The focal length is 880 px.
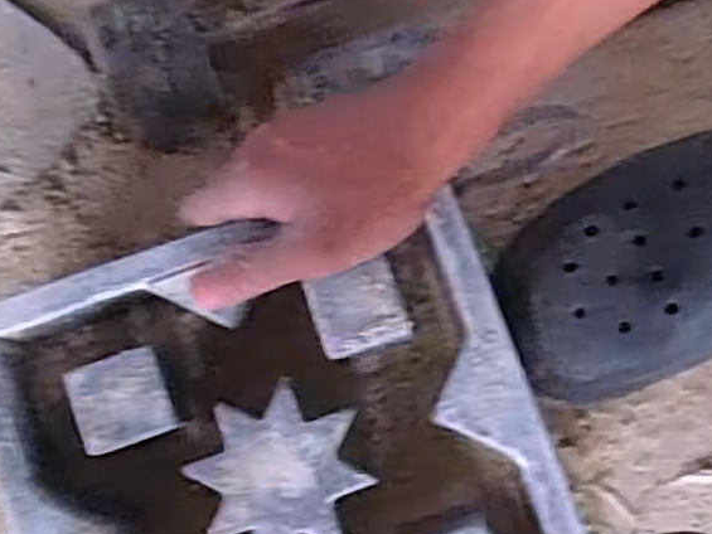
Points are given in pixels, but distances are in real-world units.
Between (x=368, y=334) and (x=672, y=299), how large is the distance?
0.166m

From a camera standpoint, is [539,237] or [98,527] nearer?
[98,527]

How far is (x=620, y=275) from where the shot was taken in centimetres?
44.8

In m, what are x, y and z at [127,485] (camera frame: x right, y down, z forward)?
(-0.110, 0.106, 0.432)

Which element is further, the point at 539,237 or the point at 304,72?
the point at 304,72

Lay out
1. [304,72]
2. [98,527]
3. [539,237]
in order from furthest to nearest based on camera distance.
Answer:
[304,72]
[539,237]
[98,527]

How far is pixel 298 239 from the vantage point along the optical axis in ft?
1.211

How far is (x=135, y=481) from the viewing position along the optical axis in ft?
1.421

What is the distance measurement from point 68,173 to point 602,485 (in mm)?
364

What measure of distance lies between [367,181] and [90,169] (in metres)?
0.247

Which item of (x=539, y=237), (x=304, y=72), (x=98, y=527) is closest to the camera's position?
(x=98, y=527)

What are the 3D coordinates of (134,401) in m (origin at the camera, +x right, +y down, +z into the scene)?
(-0.095, 0.058, 0.382)

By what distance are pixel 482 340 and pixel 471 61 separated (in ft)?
0.407

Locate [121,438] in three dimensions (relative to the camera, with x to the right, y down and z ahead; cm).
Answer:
(-10.0, 7.4, 38.0)

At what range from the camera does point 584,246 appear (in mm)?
460

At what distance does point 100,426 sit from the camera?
0.380 meters

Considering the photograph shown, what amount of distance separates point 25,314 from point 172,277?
65 mm

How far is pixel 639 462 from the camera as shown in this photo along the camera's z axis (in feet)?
1.631

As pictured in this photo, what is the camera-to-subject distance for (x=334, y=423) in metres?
0.382

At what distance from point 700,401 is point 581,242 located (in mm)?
125

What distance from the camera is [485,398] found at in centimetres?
38.1

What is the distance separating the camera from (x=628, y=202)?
1.534 feet
